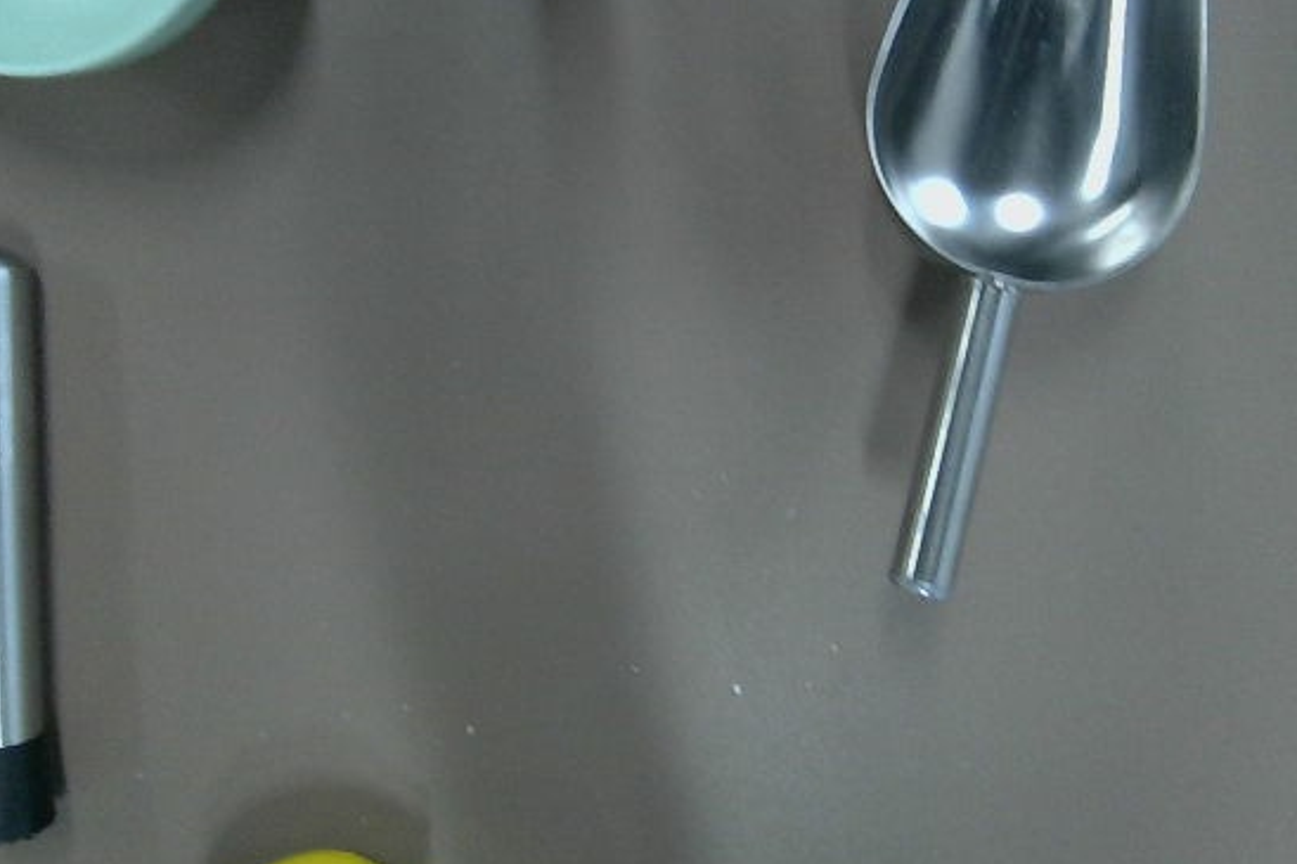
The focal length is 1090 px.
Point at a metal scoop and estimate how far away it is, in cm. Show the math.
Pixel: (1037, 84)
Edge pixels: (893, 204), (1169, 232)
Apparent size = √((1169 − 893)² + (232 − 204)²) = 277 px
Physical size ≈ 7.9 cm
Depth = focal length × physical size ÷ apparent size = 1090 × 7.9 ÷ 277 = 31.1 cm
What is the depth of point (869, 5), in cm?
35.9
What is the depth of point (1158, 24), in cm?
32.9
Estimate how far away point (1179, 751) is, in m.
0.38
